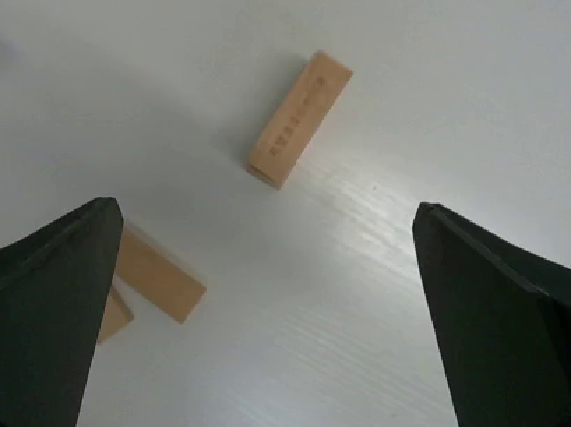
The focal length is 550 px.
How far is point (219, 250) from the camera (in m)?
0.35
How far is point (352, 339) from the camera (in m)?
0.35
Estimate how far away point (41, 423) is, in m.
0.10
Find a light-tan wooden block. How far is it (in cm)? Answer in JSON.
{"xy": [313, 95], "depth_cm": 30.7}
